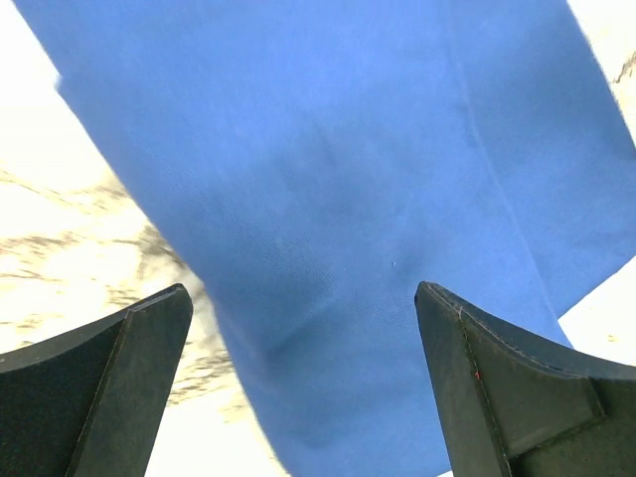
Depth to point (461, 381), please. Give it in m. I'd say 0.105 meters.
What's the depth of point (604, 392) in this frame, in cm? I'd say 5.3 centimeters.
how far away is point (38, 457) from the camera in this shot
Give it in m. The camera is 0.070 meters from point (38, 457).
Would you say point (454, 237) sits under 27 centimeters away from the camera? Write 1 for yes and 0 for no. 1
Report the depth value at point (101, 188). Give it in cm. I'd estimate 21.6 centimeters.
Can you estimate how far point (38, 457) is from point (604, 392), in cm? About 9.3 centimeters, straight-line.
